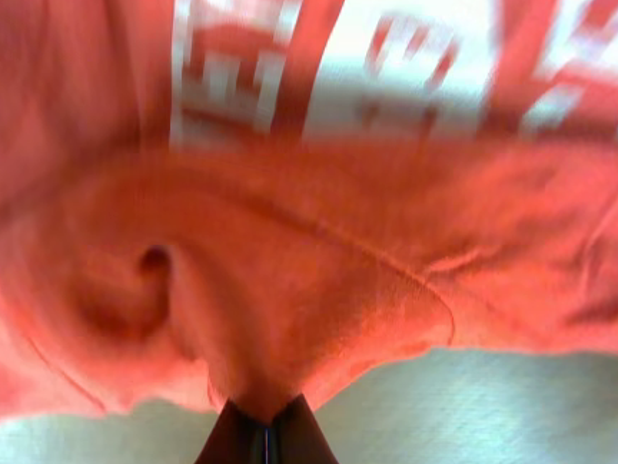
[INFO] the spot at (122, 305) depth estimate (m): 0.17
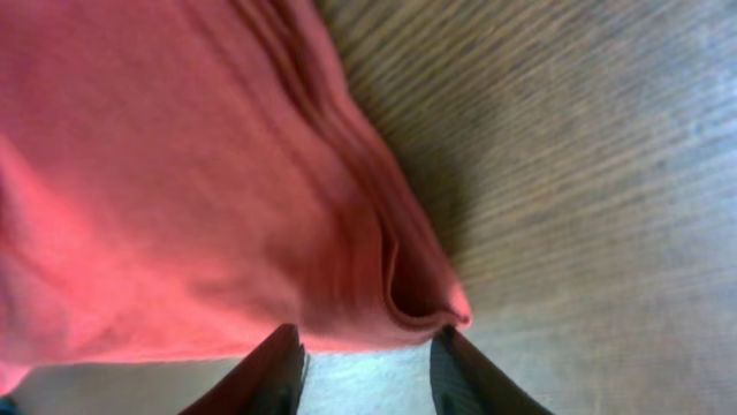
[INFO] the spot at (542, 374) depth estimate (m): 0.10
